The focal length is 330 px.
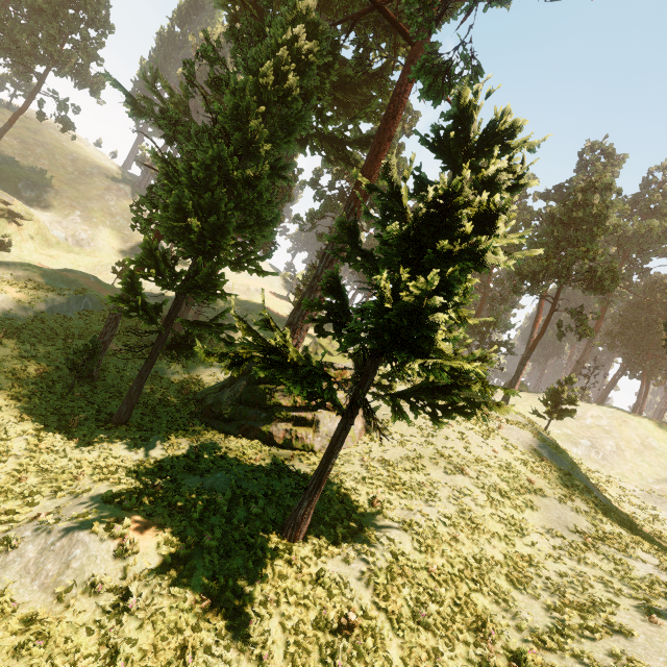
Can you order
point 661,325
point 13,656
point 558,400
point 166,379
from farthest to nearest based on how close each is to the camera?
point 661,325, point 558,400, point 166,379, point 13,656

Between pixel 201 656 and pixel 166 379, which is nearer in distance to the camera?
pixel 201 656

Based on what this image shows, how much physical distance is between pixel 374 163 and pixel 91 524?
21963 millimetres

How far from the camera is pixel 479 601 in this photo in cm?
1123

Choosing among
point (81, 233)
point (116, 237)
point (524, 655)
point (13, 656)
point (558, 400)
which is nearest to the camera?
point (13, 656)

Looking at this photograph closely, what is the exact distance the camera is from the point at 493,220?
8523mm

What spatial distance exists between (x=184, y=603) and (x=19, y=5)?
7410cm

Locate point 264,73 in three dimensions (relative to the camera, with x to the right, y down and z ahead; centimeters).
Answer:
(-342, -1282, 1644)

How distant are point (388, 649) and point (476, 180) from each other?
12907 millimetres

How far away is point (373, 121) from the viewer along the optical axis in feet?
106

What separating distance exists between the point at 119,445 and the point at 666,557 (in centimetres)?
2660

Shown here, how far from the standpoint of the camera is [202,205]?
53.5 feet

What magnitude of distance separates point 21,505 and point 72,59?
59392 mm

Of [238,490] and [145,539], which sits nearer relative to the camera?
[145,539]

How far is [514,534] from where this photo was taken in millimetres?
14422

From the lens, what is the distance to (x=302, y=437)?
18.2 metres

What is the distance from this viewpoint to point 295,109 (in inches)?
691

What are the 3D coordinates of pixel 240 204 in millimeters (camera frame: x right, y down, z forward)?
(-4851, -6694, 17344)

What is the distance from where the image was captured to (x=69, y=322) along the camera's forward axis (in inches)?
1089

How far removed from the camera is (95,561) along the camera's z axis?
889 cm

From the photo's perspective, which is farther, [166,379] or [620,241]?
[620,241]

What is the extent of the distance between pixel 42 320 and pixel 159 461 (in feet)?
64.4

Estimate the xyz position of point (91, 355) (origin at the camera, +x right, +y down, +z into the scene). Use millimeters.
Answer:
(-14792, 1368, 20359)
